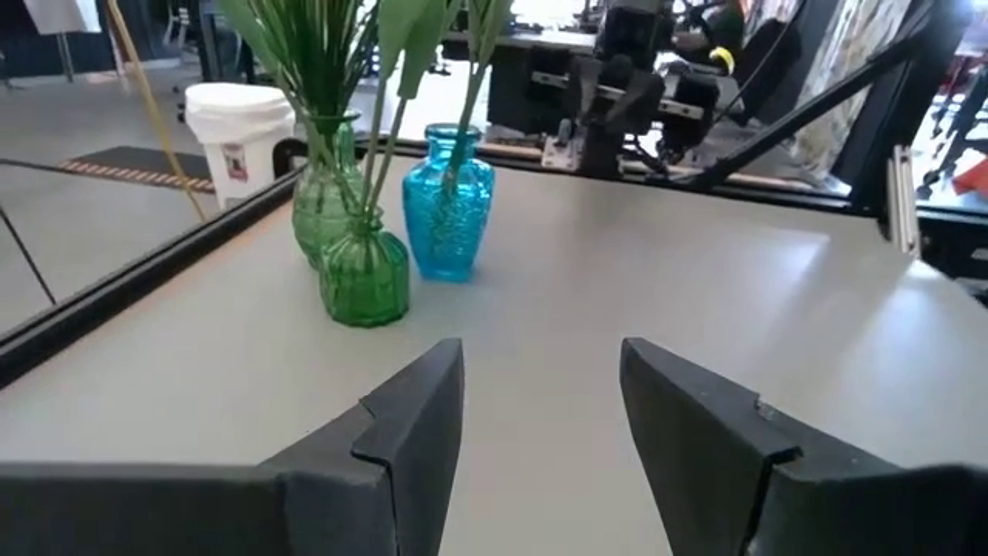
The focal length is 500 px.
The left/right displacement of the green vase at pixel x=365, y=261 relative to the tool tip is 4.2 in to the left.
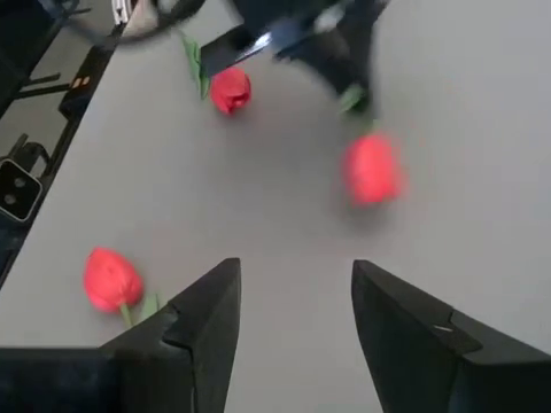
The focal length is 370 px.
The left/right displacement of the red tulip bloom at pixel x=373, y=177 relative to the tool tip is 2.0 in to the right.
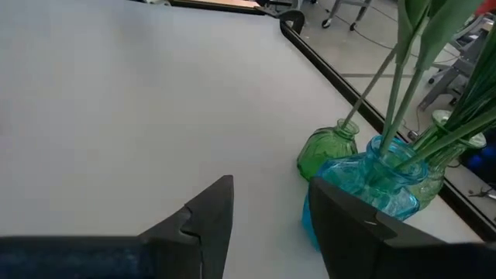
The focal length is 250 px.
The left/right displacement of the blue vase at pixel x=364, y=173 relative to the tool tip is 3.2 in to the right.
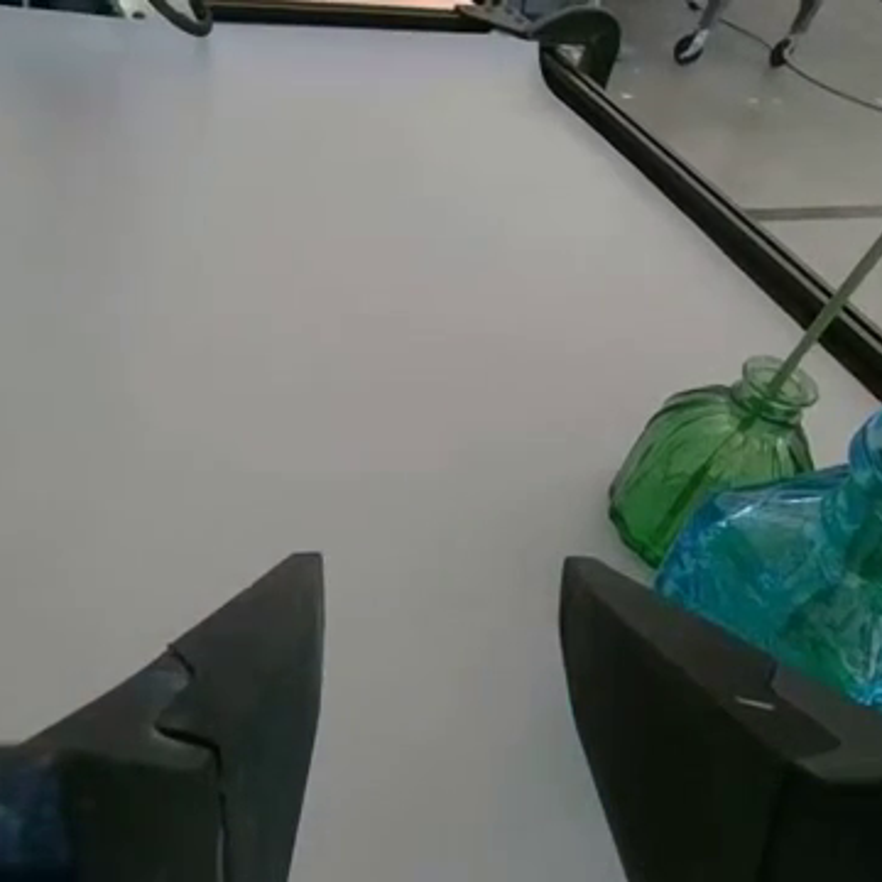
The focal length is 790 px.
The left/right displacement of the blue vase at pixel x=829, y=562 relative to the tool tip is 3.9 in to the right.
